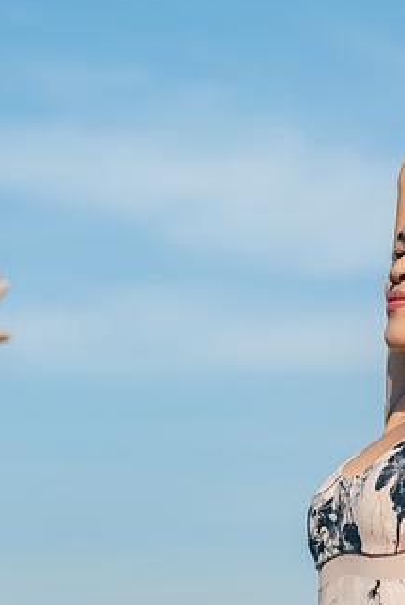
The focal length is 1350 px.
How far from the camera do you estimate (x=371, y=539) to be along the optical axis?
2.45 metres

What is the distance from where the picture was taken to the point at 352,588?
2465 mm

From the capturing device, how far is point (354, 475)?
2.59 metres

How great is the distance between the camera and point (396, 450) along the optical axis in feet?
8.30

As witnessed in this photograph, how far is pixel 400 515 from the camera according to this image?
7.89ft

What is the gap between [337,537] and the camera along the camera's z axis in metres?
2.54

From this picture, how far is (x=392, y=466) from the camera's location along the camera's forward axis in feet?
8.15

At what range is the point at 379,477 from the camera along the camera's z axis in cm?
248
